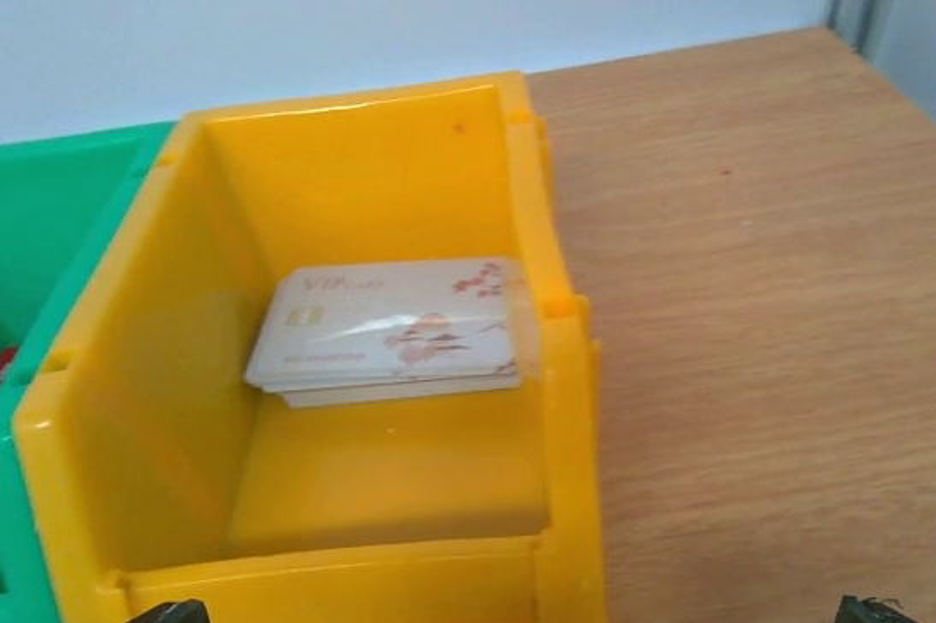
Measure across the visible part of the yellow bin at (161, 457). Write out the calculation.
Physical span ≈ 12.1 cm
Opposite edges: (24, 400), (596, 362)
Apparent span = sqrt((596 - 24)^2 + (400 - 362)^2) = 573 px
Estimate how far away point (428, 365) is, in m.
0.219
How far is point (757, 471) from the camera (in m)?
0.205
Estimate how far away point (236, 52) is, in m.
0.400
